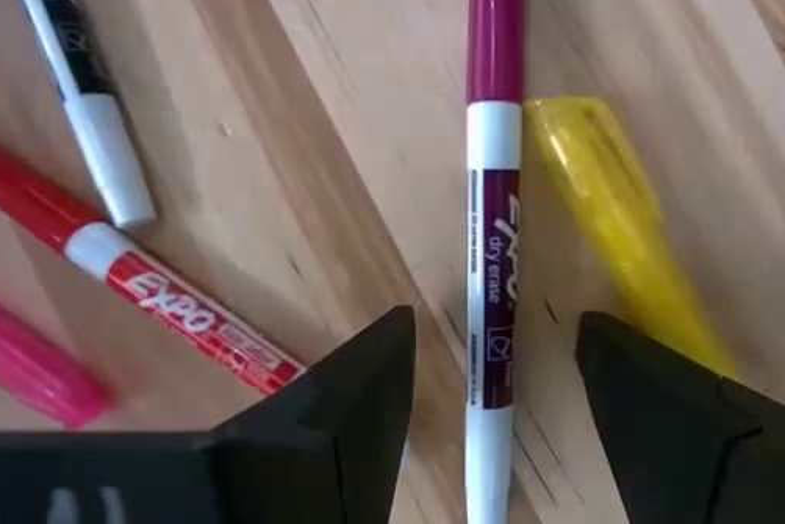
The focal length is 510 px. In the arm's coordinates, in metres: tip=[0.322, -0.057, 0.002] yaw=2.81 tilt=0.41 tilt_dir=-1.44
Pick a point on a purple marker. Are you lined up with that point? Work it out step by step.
Purple marker: pixel (488, 226)
Where the gripper would land: (510, 335)
Offset right in the picture: about -0.003 m
Offset up in the picture: about 0.023 m
Picture right, in the arm's axes = (cos(yaw), sin(yaw)) = (cos(2.81), sin(2.81)) = (-0.946, 0.326)
Picture up, in the arm's axes = (-sin(yaw), cos(yaw)) = (-0.326, -0.946)
Move = offset right * picture right + offset up * picture up = -0.003 * (-0.946, 0.326) + 0.023 * (-0.326, -0.946) = (-0.005, -0.023) m
New position = tip + move = (0.322, -0.057) + (-0.005, -0.023) = (0.317, -0.080) m
Distance to move = sqrt((-0.005)^2 + (-0.023)^2) = 0.024 m
Lined up (within 0.02 m)? 0.024 >= 0.02, so no
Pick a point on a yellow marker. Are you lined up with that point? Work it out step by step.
Yellow marker: pixel (616, 226)
Where the gripper would land: (510, 335)
Offset right in the picture: about 0.022 m
Offset up in the picture: about 0.023 m
Picture right, in the arm's axes = (cos(yaw), sin(yaw)) = (cos(2.81), sin(2.81)) = (-0.946, 0.326)
Picture up, in the arm's axes = (-sin(yaw), cos(yaw)) = (-0.326, -0.946)
Move = offset right * picture right + offset up * picture up = 0.022 * (-0.946, 0.326) + 0.023 * (-0.326, -0.946) = (-0.028, -0.015) m
New position = tip + move = (0.322, -0.057) + (-0.028, -0.015) = (0.294, -0.072) m
Distance to move = sqrt((-0.028)^2 + (-0.015)^2) = 0.032 m
Lined up (within 0.02 m)? 0.032 >= 0.02, so no
